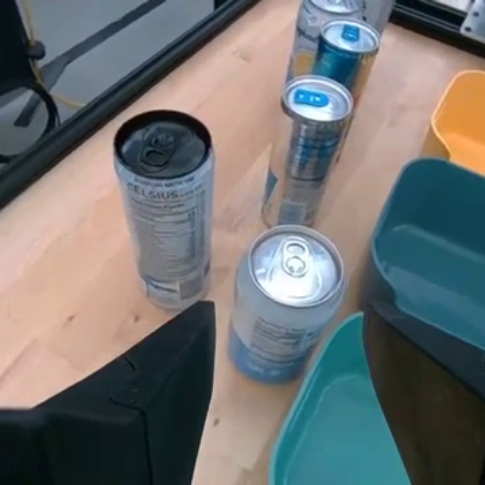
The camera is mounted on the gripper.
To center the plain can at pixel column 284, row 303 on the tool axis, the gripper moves 1 cm to the right and 5 cm down.
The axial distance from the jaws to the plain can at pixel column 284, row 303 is 12 cm.
